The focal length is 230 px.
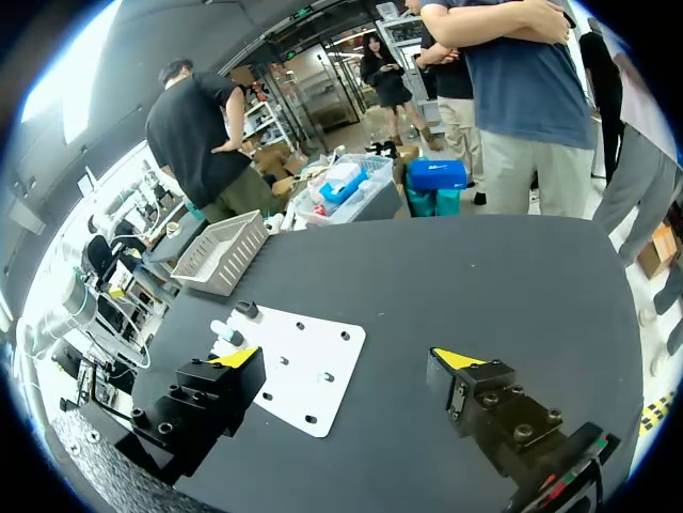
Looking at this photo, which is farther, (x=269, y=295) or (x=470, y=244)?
(x=269, y=295)

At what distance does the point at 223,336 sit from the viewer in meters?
0.333

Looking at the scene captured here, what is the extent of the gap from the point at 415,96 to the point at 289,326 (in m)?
3.173

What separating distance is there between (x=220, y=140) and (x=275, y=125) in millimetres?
2825

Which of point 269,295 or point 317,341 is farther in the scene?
point 269,295

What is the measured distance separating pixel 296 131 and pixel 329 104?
2180 millimetres

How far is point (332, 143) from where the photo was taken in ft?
12.517

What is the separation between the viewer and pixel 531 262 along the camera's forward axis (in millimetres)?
249

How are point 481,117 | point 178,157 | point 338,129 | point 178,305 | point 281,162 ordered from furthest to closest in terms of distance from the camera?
point 338,129
point 281,162
point 178,157
point 178,305
point 481,117

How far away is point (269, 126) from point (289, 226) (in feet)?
10.152

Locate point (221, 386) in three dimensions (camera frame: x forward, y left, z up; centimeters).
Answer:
(6.2, 4.4, -4.1)

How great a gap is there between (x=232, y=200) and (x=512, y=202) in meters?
1.129

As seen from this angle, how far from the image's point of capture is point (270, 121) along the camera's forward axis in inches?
111.75

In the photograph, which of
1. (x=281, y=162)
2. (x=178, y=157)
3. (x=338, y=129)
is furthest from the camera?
(x=338, y=129)

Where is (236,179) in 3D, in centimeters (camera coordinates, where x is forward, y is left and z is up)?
(87.6, 49.8, 40.4)

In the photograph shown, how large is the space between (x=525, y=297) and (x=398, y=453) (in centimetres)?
24.5

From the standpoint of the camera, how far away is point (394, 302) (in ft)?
1.018

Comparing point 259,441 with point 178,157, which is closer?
point 259,441

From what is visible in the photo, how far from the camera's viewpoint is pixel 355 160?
824 millimetres

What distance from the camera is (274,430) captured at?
0.789 feet

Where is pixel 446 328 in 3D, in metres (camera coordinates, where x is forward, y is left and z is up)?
(0.254, -0.125, -0.075)

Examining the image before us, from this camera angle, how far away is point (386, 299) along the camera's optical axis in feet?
1.047

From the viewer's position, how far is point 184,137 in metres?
0.687
